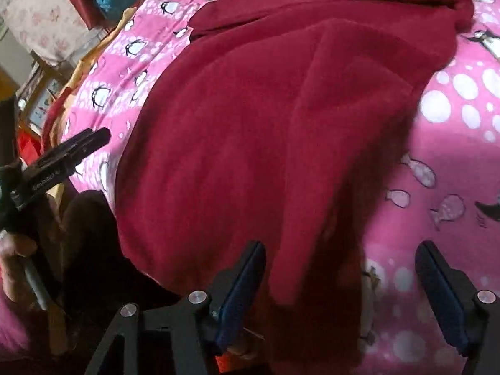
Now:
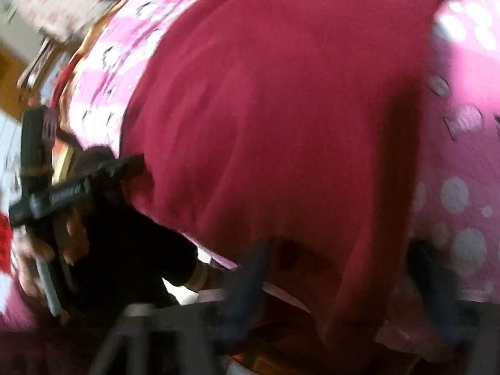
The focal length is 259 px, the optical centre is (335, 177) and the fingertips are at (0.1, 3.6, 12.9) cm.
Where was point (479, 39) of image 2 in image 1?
[464, 117]
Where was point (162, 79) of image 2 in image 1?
[155, 133]
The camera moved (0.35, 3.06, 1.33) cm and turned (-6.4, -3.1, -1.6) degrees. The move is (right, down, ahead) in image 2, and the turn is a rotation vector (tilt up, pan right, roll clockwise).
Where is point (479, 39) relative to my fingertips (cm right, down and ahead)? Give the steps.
Match in image 1: (464, 117)
Lens distortion: too large to triangulate
Depth ~ 11.3 cm
Right of the camera ~ 8.1 cm
Down from the camera ~ -7.8 cm
From the fingertips = (right, down, depth) - fingertips = (8.1, -7.8, 11.3) - (0.1, 3.6, 12.9) = (8.0, -11.4, -1.6) cm
Between the fingers? no
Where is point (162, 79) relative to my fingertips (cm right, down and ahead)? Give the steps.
Match in image 1: (155, 133)
Lens distortion: too large to triangulate
Depth ~ 19.6 cm
Right of the camera ~ -16.7 cm
Down from the camera ~ -9.5 cm
From the fingertips = (right, down, depth) - fingertips = (-16.7, -9.5, 19.6) - (0.1, 3.6, 12.9) = (-16.8, -13.1, 6.7) cm
Between the fingers? no
